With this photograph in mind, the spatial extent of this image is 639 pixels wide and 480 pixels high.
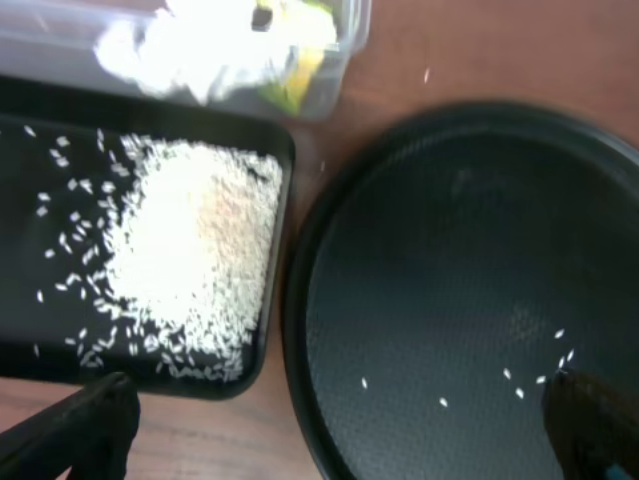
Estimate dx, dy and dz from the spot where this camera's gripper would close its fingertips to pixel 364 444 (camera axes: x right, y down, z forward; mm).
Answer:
(26, 102, 190)

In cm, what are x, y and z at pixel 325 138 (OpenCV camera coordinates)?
(0.5, -8.2, 35.0)

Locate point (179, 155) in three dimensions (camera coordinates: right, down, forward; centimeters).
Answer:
(-10.5, -6.4, 33.0)

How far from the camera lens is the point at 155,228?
0.31 metres

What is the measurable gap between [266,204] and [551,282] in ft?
0.75

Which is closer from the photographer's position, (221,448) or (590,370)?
(221,448)

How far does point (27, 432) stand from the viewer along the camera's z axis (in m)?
0.07

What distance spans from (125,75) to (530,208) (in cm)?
32.4

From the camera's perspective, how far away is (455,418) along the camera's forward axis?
0.29 meters

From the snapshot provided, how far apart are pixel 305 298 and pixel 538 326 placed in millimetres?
177

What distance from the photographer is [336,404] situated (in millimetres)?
290

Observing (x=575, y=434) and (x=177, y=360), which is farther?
(x=177, y=360)

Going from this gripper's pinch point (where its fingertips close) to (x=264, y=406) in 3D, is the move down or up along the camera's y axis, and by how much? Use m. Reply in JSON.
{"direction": "down", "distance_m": 0.077}

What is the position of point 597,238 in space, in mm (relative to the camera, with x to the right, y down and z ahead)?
(228, -2, 342)

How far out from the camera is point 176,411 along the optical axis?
286 millimetres

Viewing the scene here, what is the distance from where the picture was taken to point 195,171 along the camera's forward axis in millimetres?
328

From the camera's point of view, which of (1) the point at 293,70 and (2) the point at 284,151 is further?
(2) the point at 284,151

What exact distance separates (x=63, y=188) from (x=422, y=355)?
0.927ft

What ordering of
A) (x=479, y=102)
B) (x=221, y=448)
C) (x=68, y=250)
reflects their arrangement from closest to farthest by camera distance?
(x=221, y=448)
(x=68, y=250)
(x=479, y=102)

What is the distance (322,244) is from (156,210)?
122 mm

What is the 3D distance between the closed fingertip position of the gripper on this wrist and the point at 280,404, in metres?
0.21

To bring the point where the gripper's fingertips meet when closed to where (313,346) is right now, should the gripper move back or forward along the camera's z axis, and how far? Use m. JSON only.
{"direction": "forward", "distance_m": 0.204}

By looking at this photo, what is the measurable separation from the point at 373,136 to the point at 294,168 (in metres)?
0.07

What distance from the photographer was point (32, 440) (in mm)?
66

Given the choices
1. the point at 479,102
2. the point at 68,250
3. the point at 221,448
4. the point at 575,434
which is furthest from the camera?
the point at 479,102

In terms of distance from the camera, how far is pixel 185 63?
0.30m

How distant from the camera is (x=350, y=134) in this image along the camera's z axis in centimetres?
35.3
